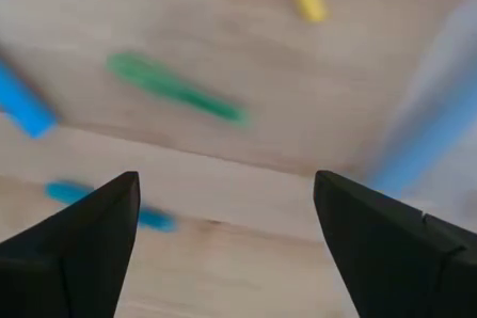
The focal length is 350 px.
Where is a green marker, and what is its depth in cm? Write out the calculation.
Location: (136, 68)
Edge pixels: (110, 58), (245, 117)
Size in the image = sqrt((245 - 110)**2 + (117 - 58)**2) = 147 px
Actual size ~ 8.7 cm
Distance = focal length * actual size / size in the image = 350 * 8.7 / 147 = 20.7 cm
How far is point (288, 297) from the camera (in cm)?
25.9
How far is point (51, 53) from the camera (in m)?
0.200
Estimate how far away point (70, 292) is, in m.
0.061
